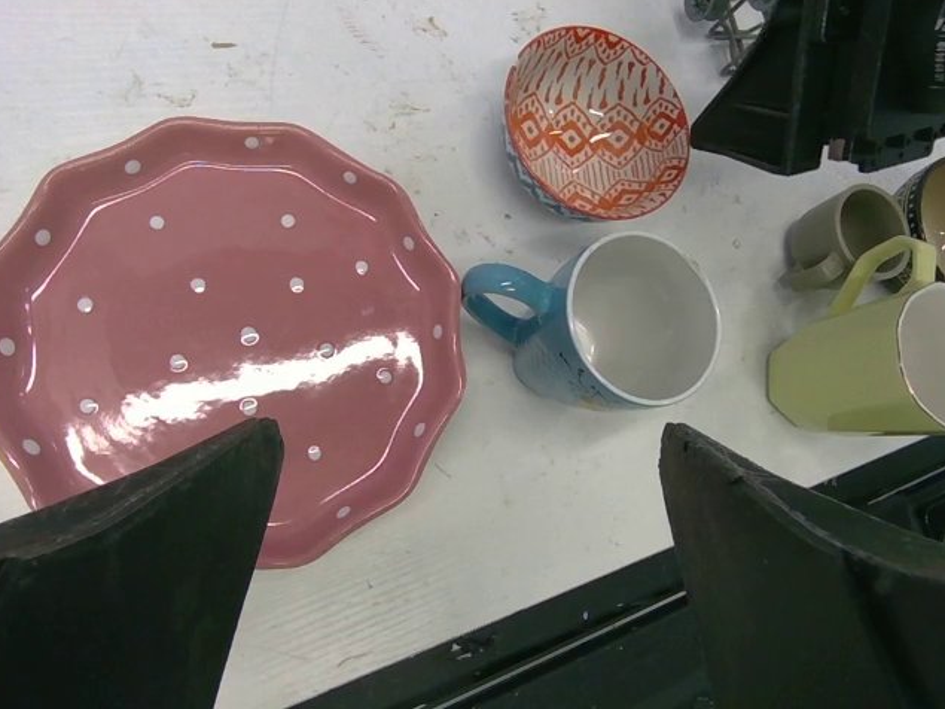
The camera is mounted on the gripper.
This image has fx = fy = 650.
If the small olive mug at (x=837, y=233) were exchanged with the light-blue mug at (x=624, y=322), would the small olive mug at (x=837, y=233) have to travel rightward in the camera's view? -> No
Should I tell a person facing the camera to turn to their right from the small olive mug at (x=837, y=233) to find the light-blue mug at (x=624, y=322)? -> Yes
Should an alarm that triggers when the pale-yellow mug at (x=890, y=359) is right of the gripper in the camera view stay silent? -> No
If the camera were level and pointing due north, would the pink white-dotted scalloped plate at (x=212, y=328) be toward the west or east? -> West
